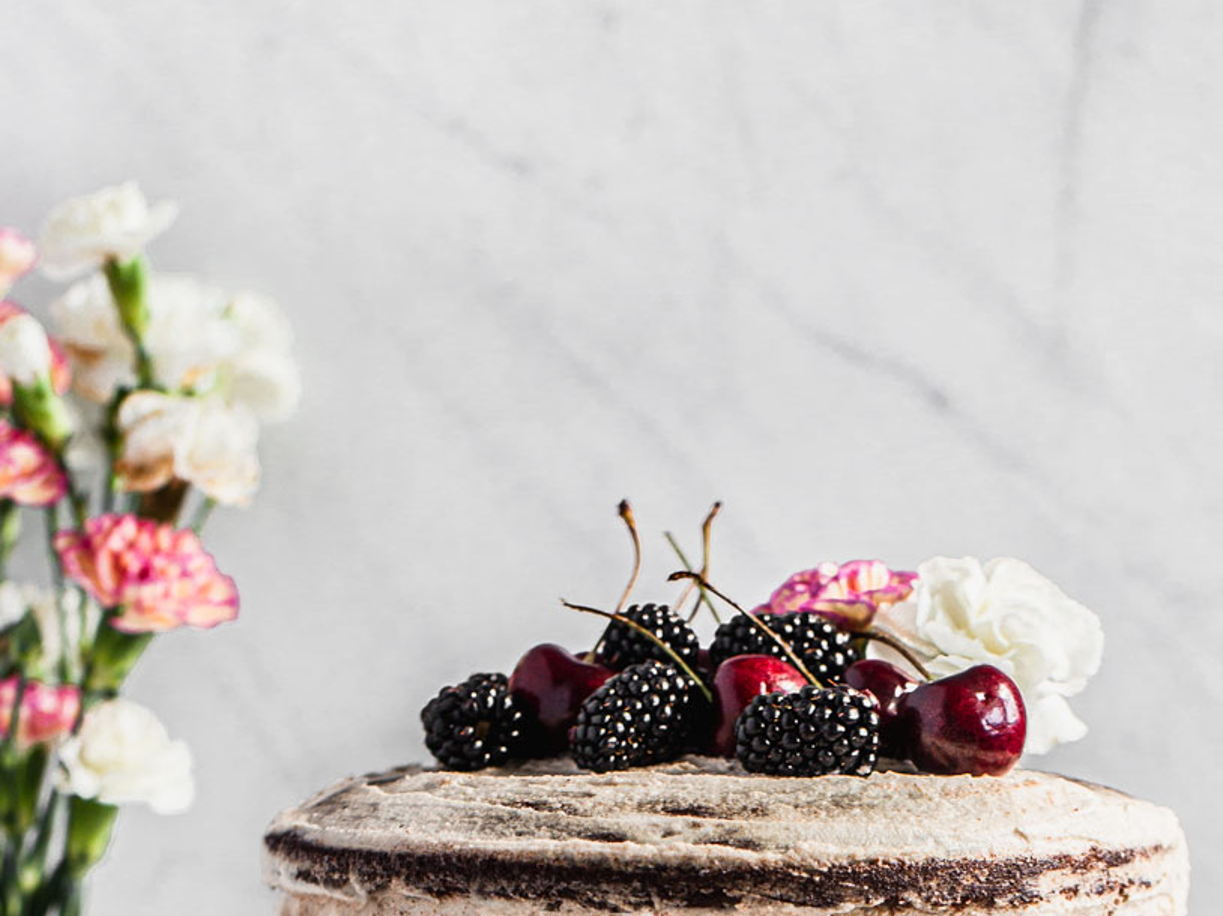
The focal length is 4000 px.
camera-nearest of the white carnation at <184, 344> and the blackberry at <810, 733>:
blackberry
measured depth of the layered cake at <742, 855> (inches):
30.8
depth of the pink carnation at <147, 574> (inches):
39.3
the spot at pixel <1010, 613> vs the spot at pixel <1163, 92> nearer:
spot at pixel <1010, 613>
